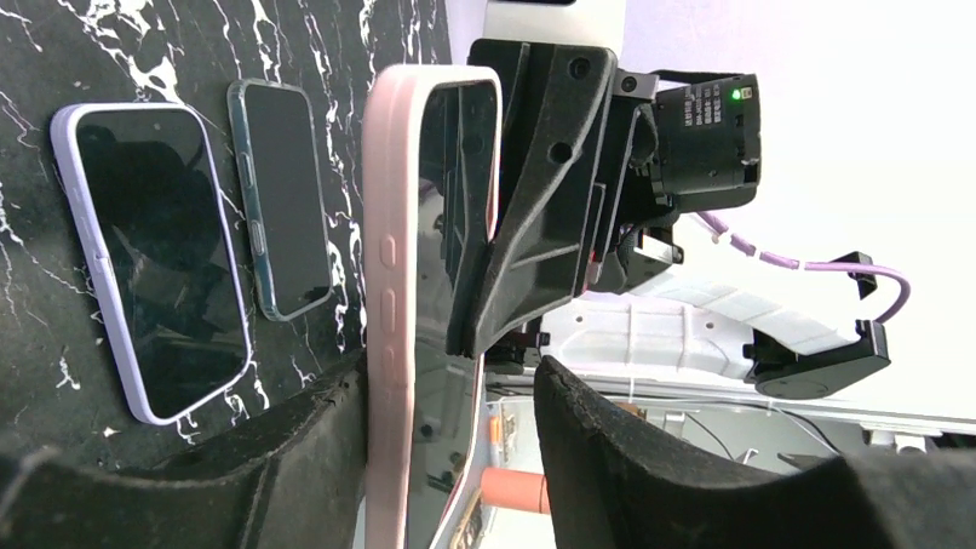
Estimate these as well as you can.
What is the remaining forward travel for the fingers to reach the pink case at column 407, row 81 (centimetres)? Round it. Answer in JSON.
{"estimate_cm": 2}
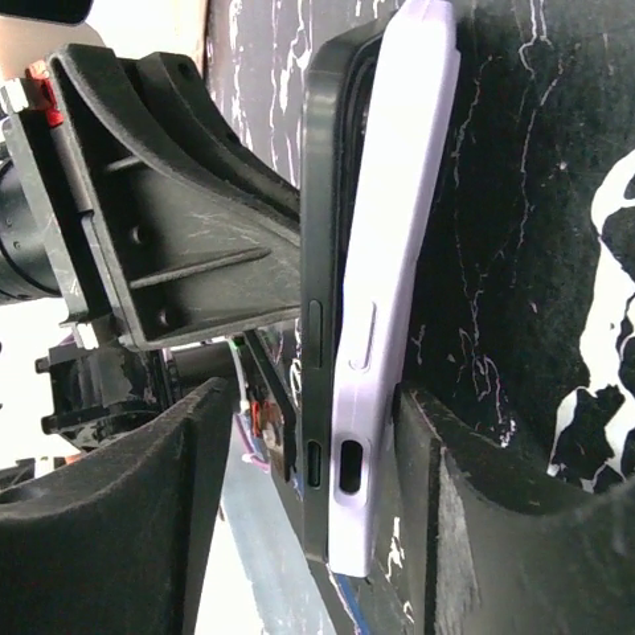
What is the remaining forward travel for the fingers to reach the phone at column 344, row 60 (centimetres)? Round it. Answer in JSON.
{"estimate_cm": 3}
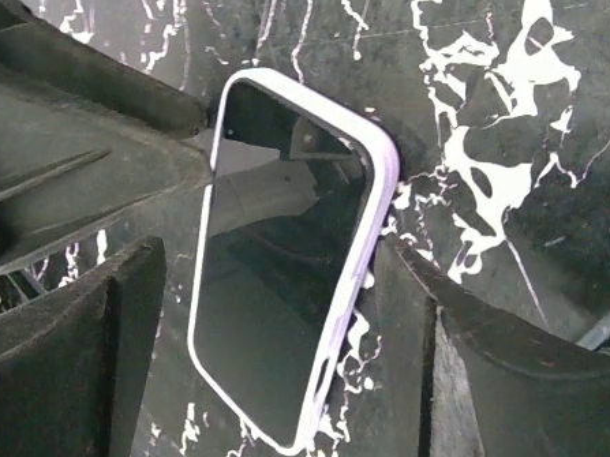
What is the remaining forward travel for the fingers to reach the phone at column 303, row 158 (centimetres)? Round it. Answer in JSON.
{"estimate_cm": 5}
